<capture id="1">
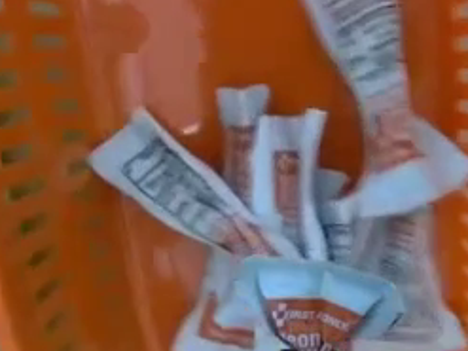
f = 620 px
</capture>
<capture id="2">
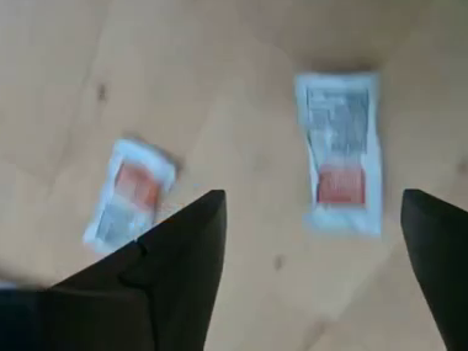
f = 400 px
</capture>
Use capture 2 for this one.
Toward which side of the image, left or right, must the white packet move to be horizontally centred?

left

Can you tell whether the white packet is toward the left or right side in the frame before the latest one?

left

